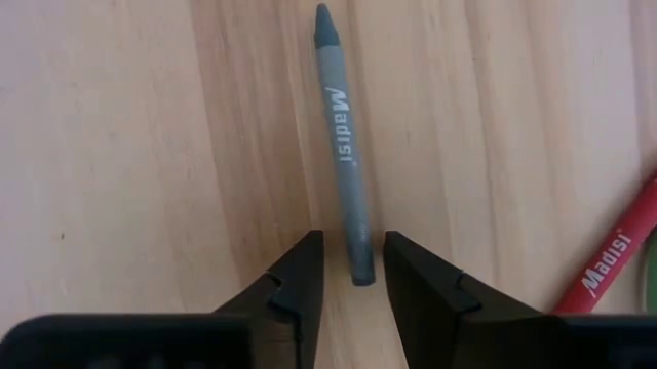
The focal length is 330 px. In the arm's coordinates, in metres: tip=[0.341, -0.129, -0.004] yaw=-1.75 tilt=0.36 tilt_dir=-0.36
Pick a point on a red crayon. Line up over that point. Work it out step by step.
Red crayon: pixel (615, 255)
Where the gripper would land: (358, 244)
Gap right in the image ~ 0.088 m
Gap up in the image ~ -0.004 m
Image right, in the arm's axes = (cos(yaw), sin(yaw)) = (cos(-1.75), sin(-1.75)) = (-0.178, -0.984)
Image up, in the arm's axes = (-sin(yaw), cos(yaw)) = (0.984, -0.178)
Move = gap right * image right + gap up * image up = 0.088 * (-0.178, -0.984) + (-0.004) * (0.984, -0.178) = (-0.020, -0.086) m
Target = tip + move = (0.341, -0.129) + (-0.020, -0.086) = (0.321, -0.215) m
Length of the move = sqrt((-0.020)**2 + (-0.086)**2) = 0.088 m
Lined up to begin with (within 0.02 m)? 0.088 >= 0.02, so no
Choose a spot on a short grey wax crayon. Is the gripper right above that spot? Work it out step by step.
Short grey wax crayon: pixel (342, 154)
Where the gripper would land: (358, 244)
Gap right in the image ~ -0.006 m
Gap up in the image ~ 0.028 m
Image right, in the arm's axes = (cos(yaw), sin(yaw)) = (cos(-1.75), sin(-1.75)) = (-0.178, -0.984)
Image up, in the arm's axes = (-sin(yaw), cos(yaw)) = (0.984, -0.178)
Move = gap right * image right + gap up * image up = -0.006 * (-0.178, -0.984) + 0.028 * (0.984, -0.178) = (0.029, 0.001) m
Target = tip + move = (0.341, -0.129) + (0.029, 0.001) = (0.370, -0.128) m
Length of the move = sqrt(0.029**2 + 0.001**2) = 0.029 m
Lined up (within 0.02 m)? 0.029 >= 0.02, so no
